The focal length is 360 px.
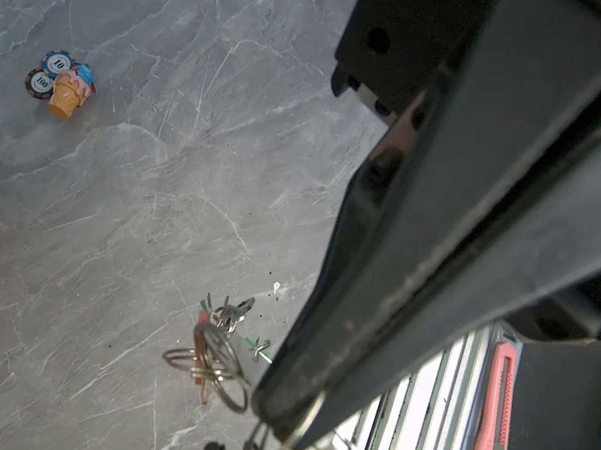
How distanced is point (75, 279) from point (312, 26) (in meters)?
0.441

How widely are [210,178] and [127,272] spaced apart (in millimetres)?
146

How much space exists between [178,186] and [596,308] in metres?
0.396

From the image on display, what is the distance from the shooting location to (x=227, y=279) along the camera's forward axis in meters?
0.416

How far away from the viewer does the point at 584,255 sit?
0.204 feet

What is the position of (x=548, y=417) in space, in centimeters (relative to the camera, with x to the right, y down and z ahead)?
(28.3, 21.5, 47.7)

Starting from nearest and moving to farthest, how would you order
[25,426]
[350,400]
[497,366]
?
[350,400] → [25,426] → [497,366]

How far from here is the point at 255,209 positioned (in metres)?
0.448

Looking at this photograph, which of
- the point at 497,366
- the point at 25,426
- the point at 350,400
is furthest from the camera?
the point at 497,366

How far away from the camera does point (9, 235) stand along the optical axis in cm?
36.1

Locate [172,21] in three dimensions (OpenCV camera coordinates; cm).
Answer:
(-17.3, -25.2, 48.4)

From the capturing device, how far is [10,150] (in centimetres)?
38.4

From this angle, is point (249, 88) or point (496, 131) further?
point (249, 88)

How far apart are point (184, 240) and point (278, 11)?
330 millimetres

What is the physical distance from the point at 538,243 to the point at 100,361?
409mm

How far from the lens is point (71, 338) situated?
0.352 metres

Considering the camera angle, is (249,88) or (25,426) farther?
(249,88)

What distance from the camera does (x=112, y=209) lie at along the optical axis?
1.311 ft

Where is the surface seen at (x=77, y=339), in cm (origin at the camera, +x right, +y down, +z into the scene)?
(-24.3, 11.7, 35.4)

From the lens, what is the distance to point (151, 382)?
365mm

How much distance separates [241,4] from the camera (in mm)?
518

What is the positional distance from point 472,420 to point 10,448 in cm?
50.8

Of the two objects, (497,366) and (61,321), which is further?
(497,366)
